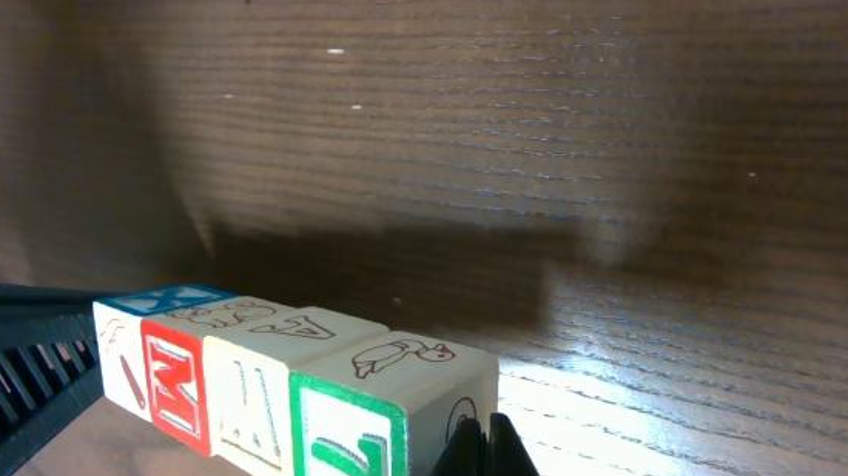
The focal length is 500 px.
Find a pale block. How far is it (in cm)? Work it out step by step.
Position in the image: (253, 355)
Opposite edges: (225, 457), (311, 309)
Apparent size = √((311 − 225)² + (457 − 309)²) = 171 px
Real size ≈ 3.8 cm
Depth = focal length × real size / apparent size = 500 × 3.8 / 171 = 11.1 cm
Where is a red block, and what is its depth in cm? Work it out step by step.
Position in the image: (171, 347)
Opposite edges: (170, 328), (181, 441)
Apparent size = √((181 − 170)² + (441 − 328)²) = 114 px
Real size ≈ 2.9 cm
Depth = focal length × real size / apparent size = 500 × 2.9 / 114 = 12.7 cm
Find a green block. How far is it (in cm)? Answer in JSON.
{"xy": [349, 424], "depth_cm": 8.8}
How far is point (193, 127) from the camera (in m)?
0.171
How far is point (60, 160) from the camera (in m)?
0.199
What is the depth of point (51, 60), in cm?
19.2
